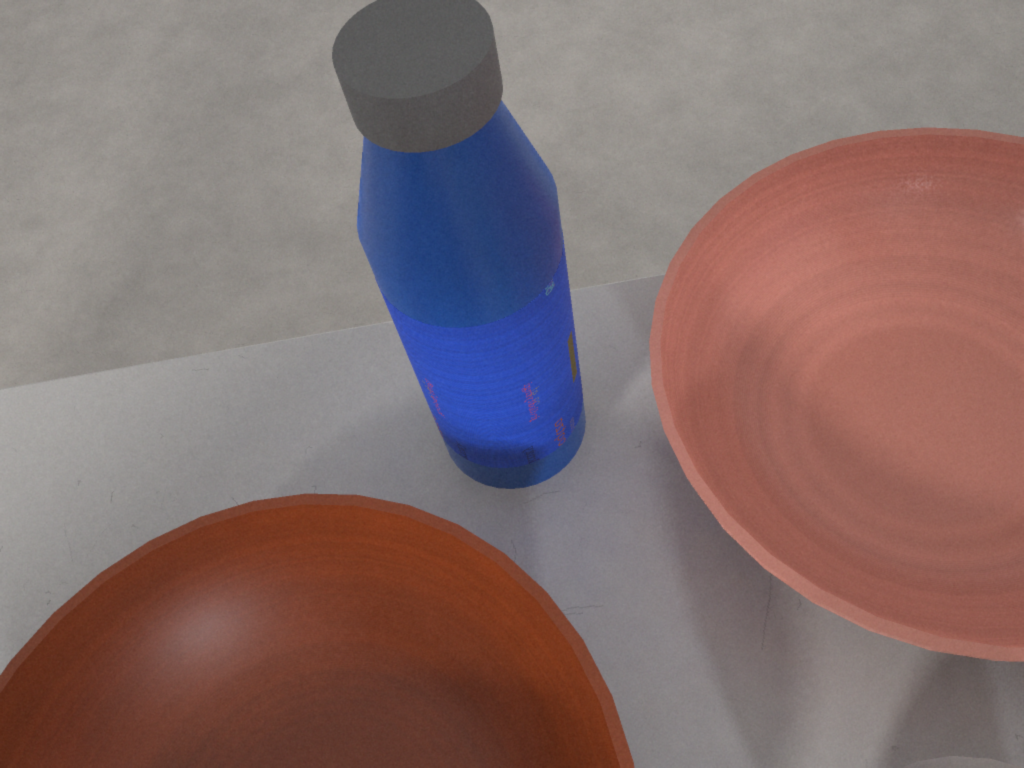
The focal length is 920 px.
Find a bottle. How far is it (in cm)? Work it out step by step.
Position in the image: (464, 237)
Endpoints: (366, 256), (561, 227)
Size in the image = √((561 - 366)² + (256 - 227)²) = 197 px
Actual size ≈ 4.3 cm
Distance = focal length · actual size / size in the image = 920 · 4.3 / 197 = 20.1 cm
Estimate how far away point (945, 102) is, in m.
1.32
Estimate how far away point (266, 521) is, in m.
0.24
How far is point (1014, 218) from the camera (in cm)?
28.1
